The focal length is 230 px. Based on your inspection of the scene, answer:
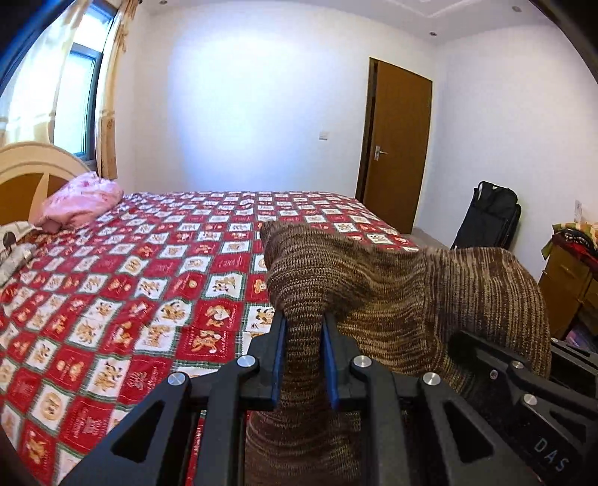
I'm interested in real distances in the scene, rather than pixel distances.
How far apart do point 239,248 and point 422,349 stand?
53.5cm

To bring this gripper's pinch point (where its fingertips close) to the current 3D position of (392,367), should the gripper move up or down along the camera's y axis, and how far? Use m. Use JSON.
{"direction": "down", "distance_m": 0.035}

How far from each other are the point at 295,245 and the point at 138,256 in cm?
56.9

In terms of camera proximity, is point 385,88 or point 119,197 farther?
point 385,88

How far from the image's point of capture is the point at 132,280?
420 mm

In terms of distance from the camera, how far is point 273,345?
0.092m

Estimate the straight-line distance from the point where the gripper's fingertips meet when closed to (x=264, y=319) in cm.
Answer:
26.8

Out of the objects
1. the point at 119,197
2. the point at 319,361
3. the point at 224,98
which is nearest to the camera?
the point at 319,361

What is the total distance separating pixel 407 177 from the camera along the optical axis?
86.23 inches

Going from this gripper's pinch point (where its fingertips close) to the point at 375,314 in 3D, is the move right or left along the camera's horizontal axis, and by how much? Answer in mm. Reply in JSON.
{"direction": "right", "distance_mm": 50}

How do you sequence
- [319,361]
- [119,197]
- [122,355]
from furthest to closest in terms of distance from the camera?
[119,197] → [122,355] → [319,361]

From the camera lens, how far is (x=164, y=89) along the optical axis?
4.458ft

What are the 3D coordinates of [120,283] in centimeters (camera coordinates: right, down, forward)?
(-41.1, 6.4, 40.4)

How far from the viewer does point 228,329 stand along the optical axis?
13.66 inches

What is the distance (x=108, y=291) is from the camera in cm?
37.2

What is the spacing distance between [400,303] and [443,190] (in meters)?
2.464

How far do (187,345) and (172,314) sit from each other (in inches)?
3.24

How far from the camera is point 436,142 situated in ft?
6.503

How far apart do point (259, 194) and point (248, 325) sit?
98.3cm

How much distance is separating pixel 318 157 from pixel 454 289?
6.931 ft

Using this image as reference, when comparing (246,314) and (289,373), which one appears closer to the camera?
(289,373)

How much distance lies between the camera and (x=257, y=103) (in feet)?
5.457

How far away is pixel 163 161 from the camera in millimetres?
1676

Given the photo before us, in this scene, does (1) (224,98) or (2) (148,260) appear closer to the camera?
(2) (148,260)

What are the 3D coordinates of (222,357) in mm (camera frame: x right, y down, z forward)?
(-114, 146, 297)

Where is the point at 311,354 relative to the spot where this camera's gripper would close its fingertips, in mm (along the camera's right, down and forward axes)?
(6, 15, -22)

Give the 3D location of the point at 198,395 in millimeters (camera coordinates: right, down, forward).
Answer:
(-35, 47, 61)
